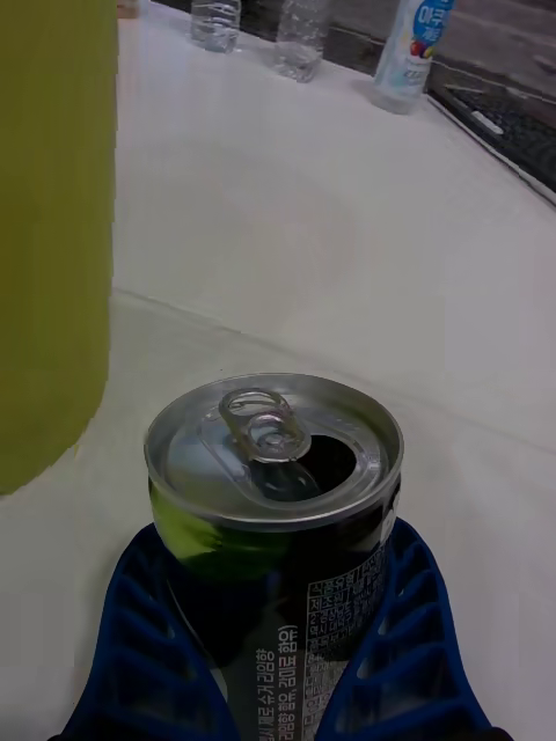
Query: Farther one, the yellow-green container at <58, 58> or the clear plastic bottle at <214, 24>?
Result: The clear plastic bottle.
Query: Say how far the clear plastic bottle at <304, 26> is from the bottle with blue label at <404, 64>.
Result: About 13.3 centimeters.
